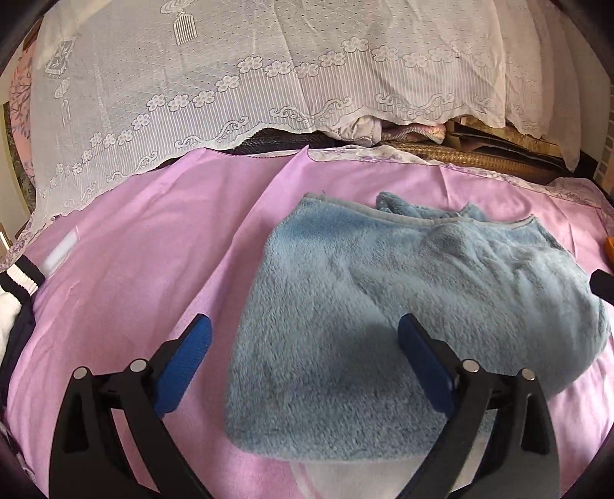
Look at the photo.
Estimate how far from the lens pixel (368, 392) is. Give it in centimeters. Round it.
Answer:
10 cm, roughly.
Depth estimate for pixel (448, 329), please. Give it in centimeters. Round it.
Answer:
I'd say 12 cm.
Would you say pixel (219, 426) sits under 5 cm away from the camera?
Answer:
No
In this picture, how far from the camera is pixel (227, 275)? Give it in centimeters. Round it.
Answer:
Pixel (227, 275) sits about 20 cm away.
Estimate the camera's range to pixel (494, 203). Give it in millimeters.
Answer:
258 mm or so.
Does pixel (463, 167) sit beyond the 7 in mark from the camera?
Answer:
Yes
